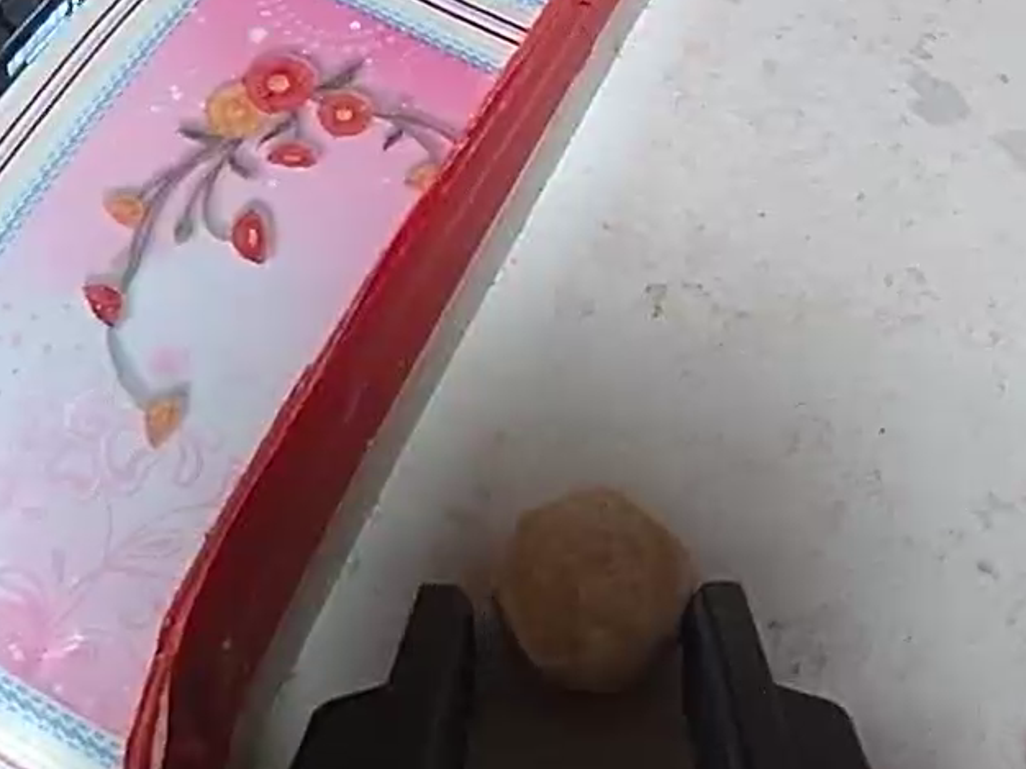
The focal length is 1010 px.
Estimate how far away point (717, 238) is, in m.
0.160
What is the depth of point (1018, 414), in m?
0.151
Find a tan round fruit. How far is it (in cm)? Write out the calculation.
Location: (599, 587)
Endpoints: (527, 663), (651, 510)
Size in pixels = sqrt((651 - 527)**2 + (663 - 510)**2) = 197 px
Actual size ~ 2.3 cm
Depth = focal length * actual size / size in pixels = 1010 * 2.3 / 197 = 11.8 cm
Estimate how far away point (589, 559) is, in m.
0.112
